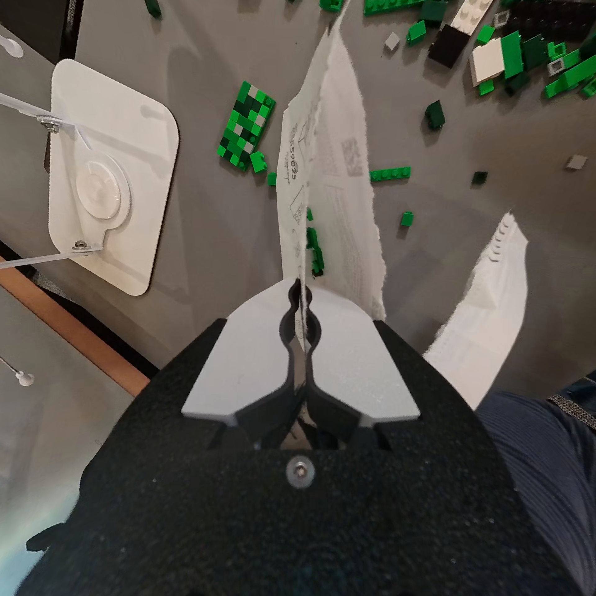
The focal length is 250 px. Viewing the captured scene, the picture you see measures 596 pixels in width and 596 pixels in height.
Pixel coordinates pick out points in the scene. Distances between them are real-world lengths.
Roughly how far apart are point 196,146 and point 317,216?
210 millimetres

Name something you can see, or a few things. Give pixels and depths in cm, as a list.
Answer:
- torn-open white paper bag (341, 155): 7.9 cm
- grey table (209, 225): 27.7 cm
- green chequered plate (246, 124): 22.9 cm

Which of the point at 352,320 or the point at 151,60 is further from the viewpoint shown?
the point at 151,60

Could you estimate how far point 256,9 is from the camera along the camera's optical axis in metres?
0.21

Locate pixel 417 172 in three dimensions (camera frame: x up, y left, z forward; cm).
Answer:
(10.5, -10.0, 20.8)

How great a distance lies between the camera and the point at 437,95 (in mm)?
190

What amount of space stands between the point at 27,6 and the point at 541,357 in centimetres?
61.2

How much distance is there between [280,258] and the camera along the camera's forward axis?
0.26 metres

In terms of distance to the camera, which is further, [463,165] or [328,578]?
[463,165]

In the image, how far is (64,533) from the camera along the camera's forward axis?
0.04m

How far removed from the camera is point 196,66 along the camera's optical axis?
9.14 inches

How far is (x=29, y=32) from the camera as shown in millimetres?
268

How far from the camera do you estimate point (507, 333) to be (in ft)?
0.42

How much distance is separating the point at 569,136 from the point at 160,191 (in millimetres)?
359

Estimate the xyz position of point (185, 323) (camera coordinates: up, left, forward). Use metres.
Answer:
(-0.034, 0.148, 0.329)

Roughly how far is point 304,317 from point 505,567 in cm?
8.9

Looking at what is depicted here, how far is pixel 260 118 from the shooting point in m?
0.22

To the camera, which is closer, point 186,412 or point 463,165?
point 186,412
